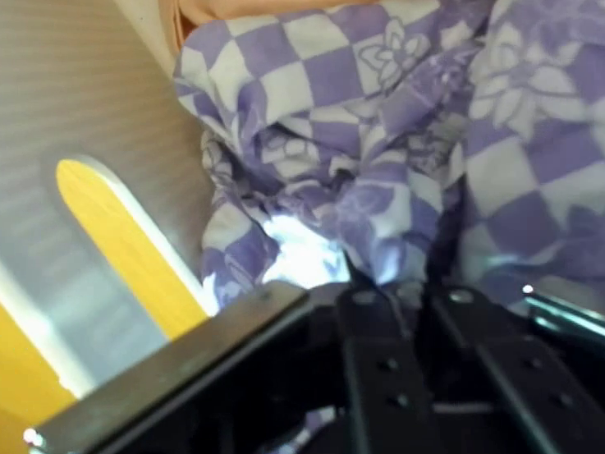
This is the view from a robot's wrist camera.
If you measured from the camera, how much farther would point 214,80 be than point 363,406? Approximately 10.5 centimeters.
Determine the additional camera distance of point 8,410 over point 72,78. Approximately 14.6 centimeters.
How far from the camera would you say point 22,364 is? Approximately 33.9 centimeters.
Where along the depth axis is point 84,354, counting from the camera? Approximately 14.1 centimeters.
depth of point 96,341 Approximately 14.6 centimeters.
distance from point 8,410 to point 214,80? Approximately 26.2 centimeters.
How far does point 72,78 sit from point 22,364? Approximately 20.4 centimeters.
